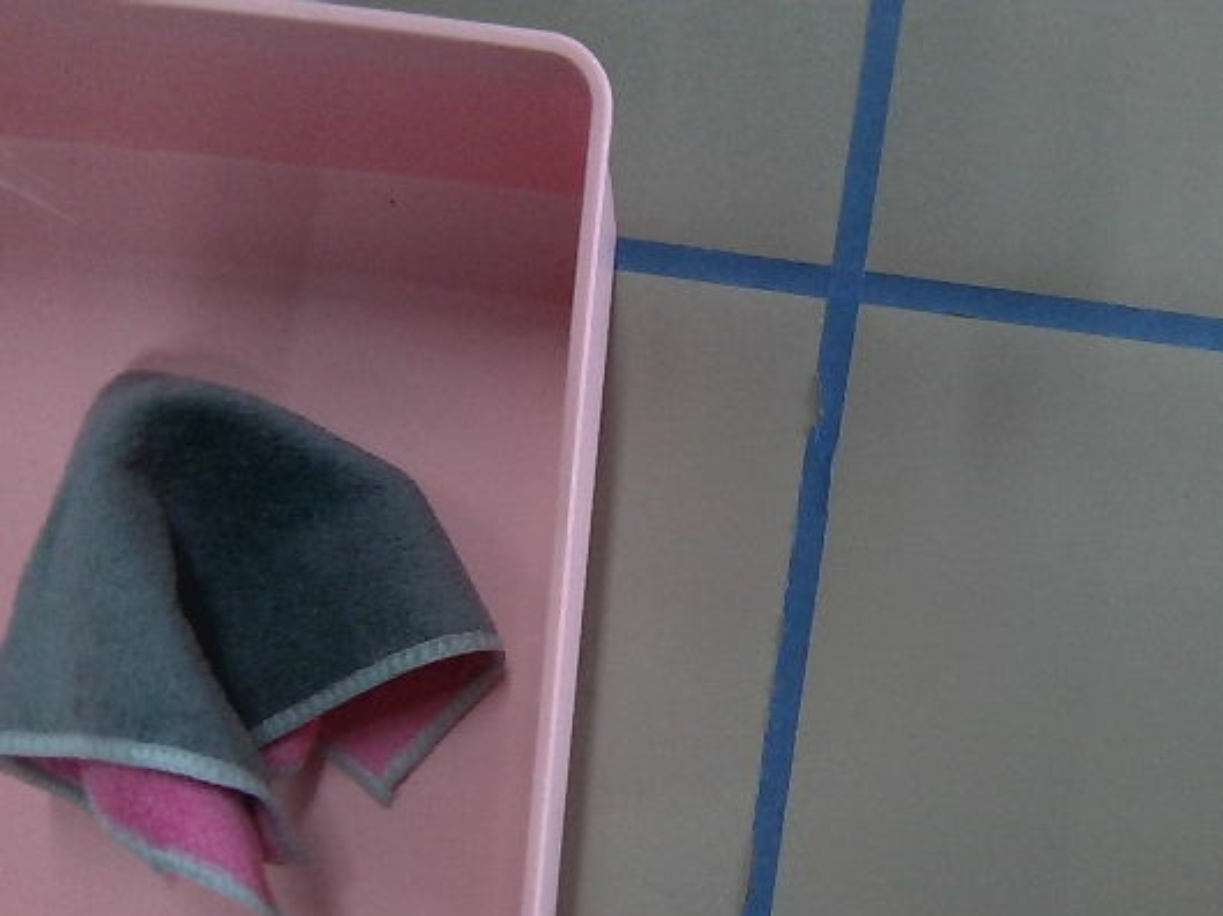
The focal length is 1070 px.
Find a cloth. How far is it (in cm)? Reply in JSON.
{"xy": [229, 621], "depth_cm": 32.5}
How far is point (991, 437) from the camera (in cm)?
34.6
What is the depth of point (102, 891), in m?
0.350
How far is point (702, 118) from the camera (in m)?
0.336
